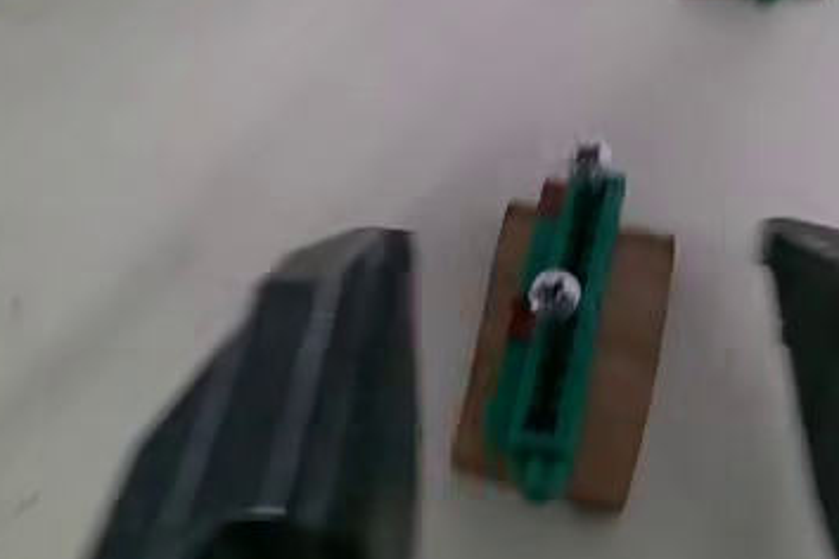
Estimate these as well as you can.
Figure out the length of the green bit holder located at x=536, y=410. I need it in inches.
1.8 inches
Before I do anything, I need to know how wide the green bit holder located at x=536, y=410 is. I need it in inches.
0.4 inches
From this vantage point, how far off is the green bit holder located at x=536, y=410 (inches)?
4.4 inches
